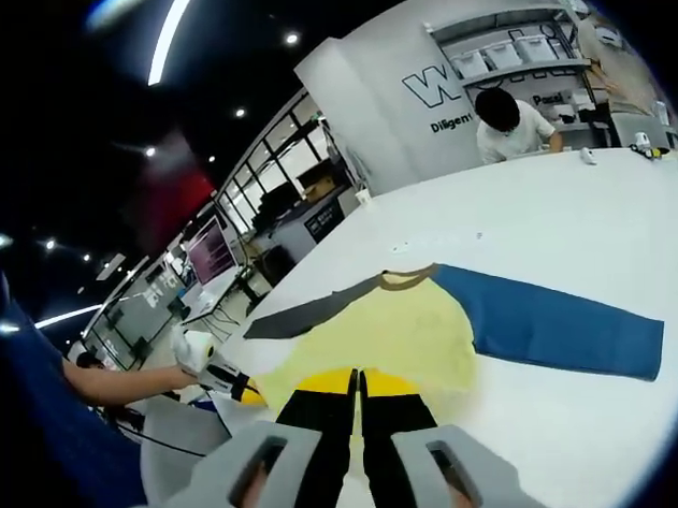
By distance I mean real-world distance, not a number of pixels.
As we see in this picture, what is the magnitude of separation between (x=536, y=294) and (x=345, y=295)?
405 millimetres

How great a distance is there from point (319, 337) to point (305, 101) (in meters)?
3.831

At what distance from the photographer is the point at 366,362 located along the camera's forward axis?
0.322m

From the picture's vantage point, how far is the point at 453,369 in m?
0.227

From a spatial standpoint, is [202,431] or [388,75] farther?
[388,75]

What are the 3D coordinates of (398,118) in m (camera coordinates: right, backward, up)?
(0.676, -2.264, 1.610)

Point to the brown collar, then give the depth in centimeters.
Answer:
(407,278), 44.7 centimeters

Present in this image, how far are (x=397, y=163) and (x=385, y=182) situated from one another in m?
0.299

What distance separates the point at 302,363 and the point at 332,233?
29.17 inches

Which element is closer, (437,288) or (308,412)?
(308,412)

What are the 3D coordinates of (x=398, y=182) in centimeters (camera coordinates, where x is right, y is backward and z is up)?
(74.0, -270.1, 91.9)

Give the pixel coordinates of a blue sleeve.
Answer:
[552, 328]

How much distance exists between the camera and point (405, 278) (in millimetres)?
450

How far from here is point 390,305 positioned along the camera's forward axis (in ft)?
1.347

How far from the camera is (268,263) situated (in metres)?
2.695

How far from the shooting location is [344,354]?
1.184ft

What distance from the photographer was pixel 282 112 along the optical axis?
327.2cm

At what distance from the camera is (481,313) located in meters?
0.273

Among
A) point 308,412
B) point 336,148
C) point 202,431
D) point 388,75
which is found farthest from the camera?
point 336,148
